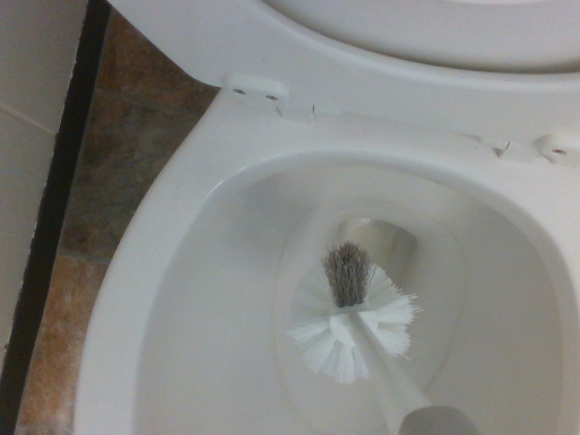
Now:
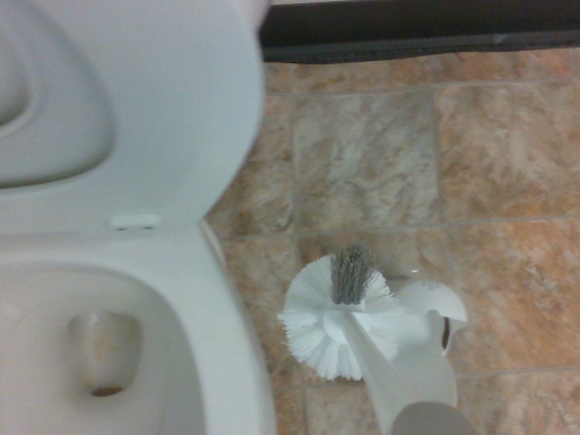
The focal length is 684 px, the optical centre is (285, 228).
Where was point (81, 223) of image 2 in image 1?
[510, 131]
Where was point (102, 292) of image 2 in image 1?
[411, 203]
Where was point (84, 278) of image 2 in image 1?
[408, 185]
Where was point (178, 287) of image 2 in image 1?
[574, 234]
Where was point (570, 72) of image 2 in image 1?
out of view
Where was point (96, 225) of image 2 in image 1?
[525, 138]
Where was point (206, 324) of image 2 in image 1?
out of view
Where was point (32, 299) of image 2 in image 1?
[333, 191]
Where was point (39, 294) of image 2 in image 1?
[344, 187]
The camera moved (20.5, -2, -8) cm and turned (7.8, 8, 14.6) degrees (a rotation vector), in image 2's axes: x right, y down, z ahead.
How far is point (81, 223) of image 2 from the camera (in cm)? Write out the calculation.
Match in image 1: (510, 131)
Lens distortion: small
Corrected for the turn = (510, 131) rotated by (-7.8, -8, -14.6) degrees = (388, 186)
Shift in x = 388 - 81 = 307 px
Pixels from centre = 388 - 285 = 103 px
Depth = (focal length · move right - pixels from centre · move ahead) / shift = (684 · 20.5 - 103 · (-8)) / 307 = (14022 - (-824)) / 307 = 14846 / 307 = 48.4 cm
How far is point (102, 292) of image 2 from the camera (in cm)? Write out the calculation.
Match in image 1: (411, 203)
Lens distortion: small
Corrected for the turn = (411, 203) rotated by (-7.8, -8, -14.6) degrees = (317, 277)
Shift in x = 317 - 102 = 215 px
Pixels from centre = 317 - 285 = 32 px
Depth = (focal length · move right - pixels from centre · move ahead) / shift = (684 · 20.5 - 32 · (-8)) / 215 = (14022 - (-256)) / 215 = 14278 / 215 = 66.4 cm
